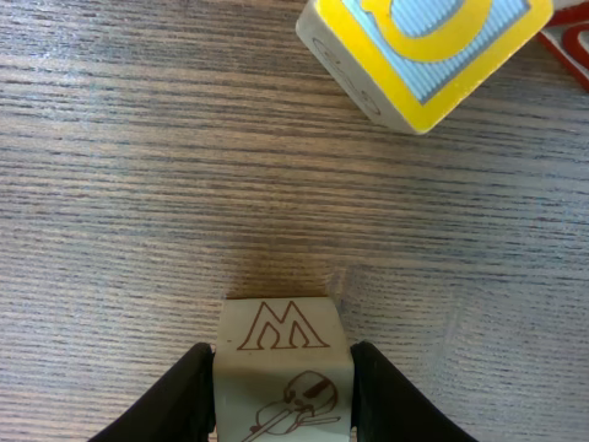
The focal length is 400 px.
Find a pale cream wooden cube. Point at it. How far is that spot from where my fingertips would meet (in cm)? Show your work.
Where the fingertips would meet: pixel (283, 363), depth ≈ 9.5 cm
Pale cream wooden cube: pixel (284, 364), depth ≈ 8.3 cm
Forward = object depth − fingertip depth = 8.3 − 9.5 = -1.2 cm
Right of the fingertips ≈ 0.0 cm
Down from the fingertips ≈ -0.4 cm
Straight-line distance = √(forward² + right² + down²) = √((-1.2)² + 0.0² + (-0.4)²) = 1.3 cm
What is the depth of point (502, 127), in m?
0.102
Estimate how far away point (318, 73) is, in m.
0.096
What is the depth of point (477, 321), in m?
0.120
